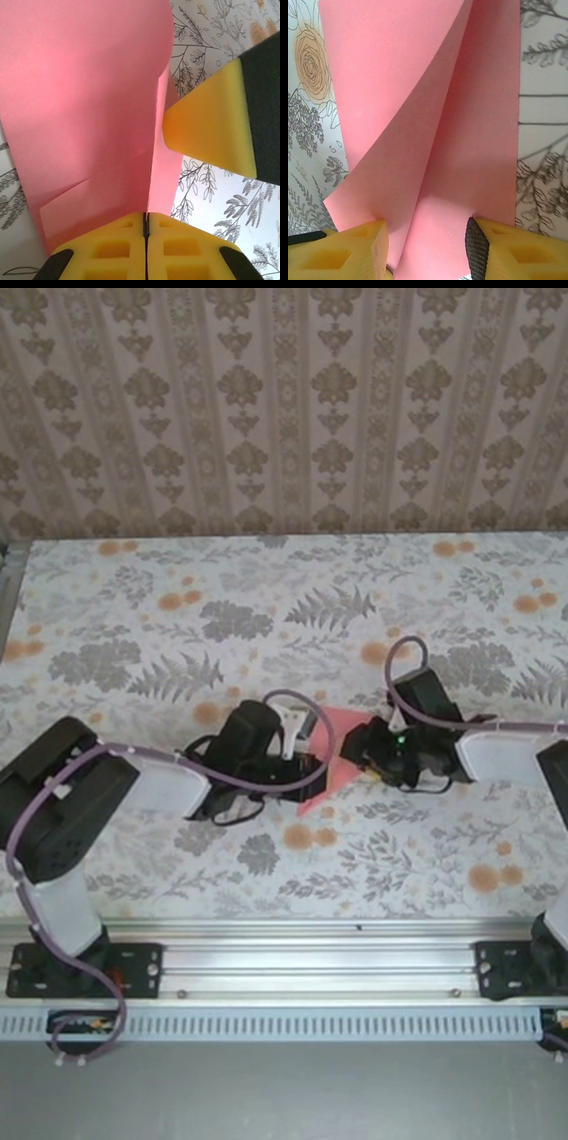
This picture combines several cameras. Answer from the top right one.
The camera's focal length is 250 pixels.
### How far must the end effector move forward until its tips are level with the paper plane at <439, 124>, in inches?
0.5 in

